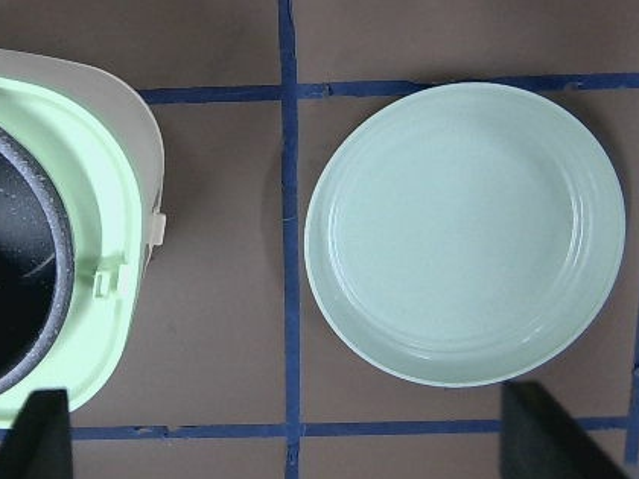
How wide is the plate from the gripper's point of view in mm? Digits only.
203
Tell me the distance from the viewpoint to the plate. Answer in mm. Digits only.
462
